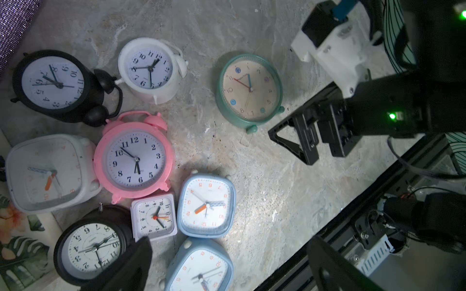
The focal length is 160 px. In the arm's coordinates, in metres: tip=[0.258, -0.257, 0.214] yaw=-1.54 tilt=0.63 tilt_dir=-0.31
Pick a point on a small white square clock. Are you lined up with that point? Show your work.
Small white square clock: pixel (153, 209)
Spot straight below the gripper: (203, 194)
Gap right in the picture ≈ -0.079 m
Gap up in the picture ≈ -0.019 m
Picture right, in the arm's axes = (cos(yaw), sin(yaw)) = (cos(-1.54), sin(-1.54)) = (0.031, -1.000)
Picture up, in the arm's axes = (-sin(yaw), cos(yaw)) = (1.000, 0.031)
Move = gap right · picture right + gap up · picture up = -0.079 · (0.031, -1.000) + (-0.019) · (1.000, 0.031) = (-0.021, 0.078) m
Target = tip + move = (0.258, -0.257) + (-0.021, 0.078) = (0.237, -0.179) m
Distance to move = √((-0.021)² + 0.078²) = 0.081 m
Lined up (within 0.02 m)? 0.081 ≥ 0.02, so no
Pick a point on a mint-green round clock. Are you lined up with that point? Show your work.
Mint-green round clock: pixel (250, 92)
Spot straight below the gripper: (203, 194)
Gap right in the picture ≈ 0.082 m
Gap up in the picture ≈ 0.173 m
Picture right, in the arm's axes = (cos(yaw), sin(yaw)) = (cos(-1.54), sin(-1.54)) = (0.031, -1.000)
Picture up, in the arm's axes = (-sin(yaw), cos(yaw)) = (1.000, 0.031)
Move = gap right · picture right + gap up · picture up = 0.082 · (0.031, -1.000) + 0.173 · (1.000, 0.031) = (0.176, -0.077) m
Target = tip + move = (0.258, -0.257) + (0.176, -0.077) = (0.434, -0.334) m
Distance to move = √(0.176² + (-0.077)²) = 0.192 m
Lined up (within 0.02 m)? 0.192 ≥ 0.02, so no
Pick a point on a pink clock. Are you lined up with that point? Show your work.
Pink clock: pixel (135, 154)
Spot straight below the gripper: (203, 194)
Gap right in the picture ≈ -0.106 m
Gap up in the picture ≈ 0.061 m
Picture right, in the arm's axes = (cos(yaw), sin(yaw)) = (cos(-1.54), sin(-1.54)) = (0.031, -1.000)
Picture up, in the arm's axes = (-sin(yaw), cos(yaw)) = (1.000, 0.031)
Move = gap right · picture right + gap up · picture up = -0.106 · (0.031, -1.000) + 0.061 · (1.000, 0.031) = (0.058, 0.108) m
Target = tip + move = (0.258, -0.257) + (0.058, 0.108) = (0.316, -0.149) m
Distance to move = √(0.058² + 0.108²) = 0.123 m
Lined up (within 0.02 m)? 0.123 ≥ 0.02, so no
